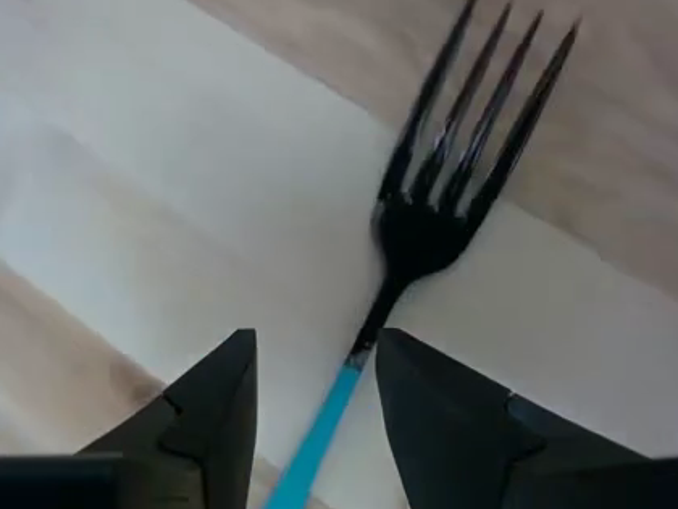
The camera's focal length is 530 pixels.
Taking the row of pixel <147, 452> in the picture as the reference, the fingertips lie above it.
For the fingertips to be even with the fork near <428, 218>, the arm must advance 0.015 metres.
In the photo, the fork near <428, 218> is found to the right of the gripper.
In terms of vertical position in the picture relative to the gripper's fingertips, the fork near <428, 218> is further up.
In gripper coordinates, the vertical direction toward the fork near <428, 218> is up.
